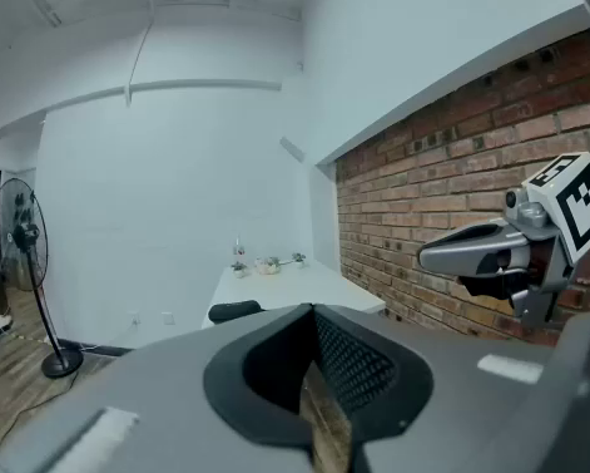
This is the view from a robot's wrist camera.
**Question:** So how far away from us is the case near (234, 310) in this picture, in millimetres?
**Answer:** 559 millimetres

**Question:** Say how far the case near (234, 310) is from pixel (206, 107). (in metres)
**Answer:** 1.350 metres

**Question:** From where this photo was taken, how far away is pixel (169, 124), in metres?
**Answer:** 1.073 metres

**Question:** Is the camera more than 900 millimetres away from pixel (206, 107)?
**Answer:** yep

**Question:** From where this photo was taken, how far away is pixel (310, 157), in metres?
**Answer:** 1.239 metres

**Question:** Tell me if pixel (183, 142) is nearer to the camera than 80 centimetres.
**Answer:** nope

